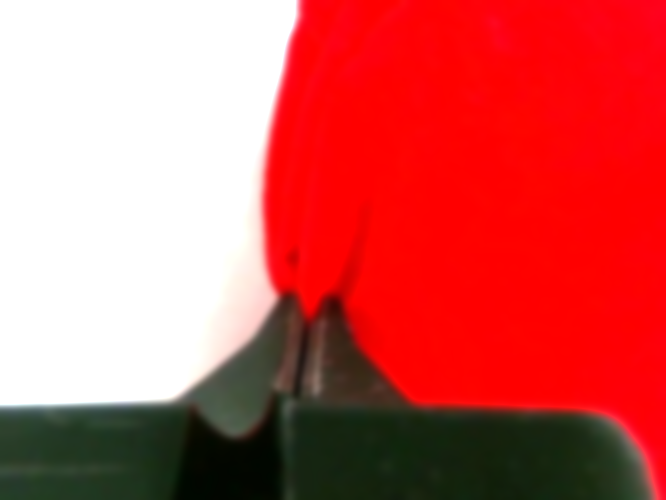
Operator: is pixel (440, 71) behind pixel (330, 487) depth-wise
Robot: yes
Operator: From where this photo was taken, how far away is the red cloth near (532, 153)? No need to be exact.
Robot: It's about 6 inches away.
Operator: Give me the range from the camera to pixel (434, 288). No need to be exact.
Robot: 6 inches from the camera.
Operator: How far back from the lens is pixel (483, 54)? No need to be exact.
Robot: It's 6 inches away.
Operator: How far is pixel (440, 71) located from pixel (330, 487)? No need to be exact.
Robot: I get 5 inches.
